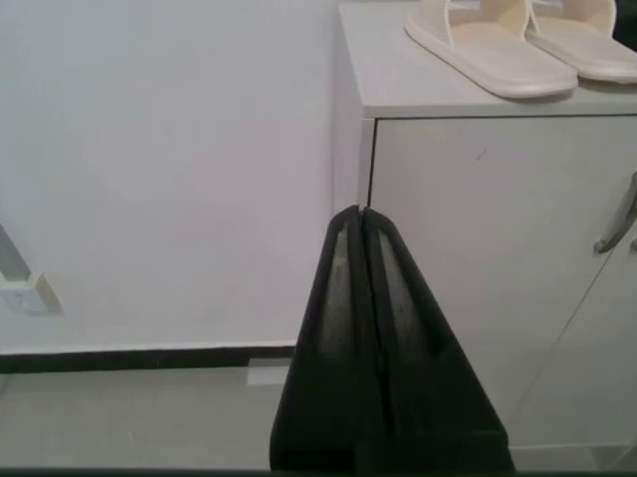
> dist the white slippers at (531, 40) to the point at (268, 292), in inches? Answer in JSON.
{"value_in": 25.9}
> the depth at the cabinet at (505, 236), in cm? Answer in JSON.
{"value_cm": 45.0}
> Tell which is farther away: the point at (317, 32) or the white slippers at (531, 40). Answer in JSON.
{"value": "point at (317, 32)"}
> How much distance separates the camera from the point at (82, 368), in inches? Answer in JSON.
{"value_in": 40.7}
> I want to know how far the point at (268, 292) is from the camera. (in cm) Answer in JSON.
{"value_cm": 91.8}
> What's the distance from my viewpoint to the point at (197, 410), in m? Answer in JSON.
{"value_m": 0.998}
